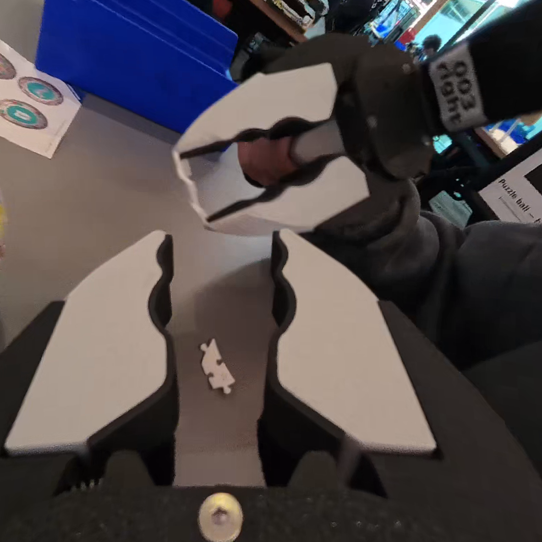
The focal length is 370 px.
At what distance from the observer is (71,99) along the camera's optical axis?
0.40 meters

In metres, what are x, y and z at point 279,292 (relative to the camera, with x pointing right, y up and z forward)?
(0.001, -0.006, 0.103)

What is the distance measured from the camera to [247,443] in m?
0.29

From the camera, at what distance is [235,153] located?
0.58m

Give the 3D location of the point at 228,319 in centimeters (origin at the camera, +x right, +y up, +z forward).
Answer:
(-4.6, -4.6, 35.7)

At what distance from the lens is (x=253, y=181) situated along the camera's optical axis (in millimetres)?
281

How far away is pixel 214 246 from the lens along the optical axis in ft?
1.34

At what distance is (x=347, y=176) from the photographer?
19.6 centimetres

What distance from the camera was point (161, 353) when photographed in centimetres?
7.6

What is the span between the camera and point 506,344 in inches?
14.58

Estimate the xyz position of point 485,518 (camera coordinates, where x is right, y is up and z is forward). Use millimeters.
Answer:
(30, -35, 58)

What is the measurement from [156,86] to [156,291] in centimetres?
43.0

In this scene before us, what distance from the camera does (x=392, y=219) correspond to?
1.087 feet
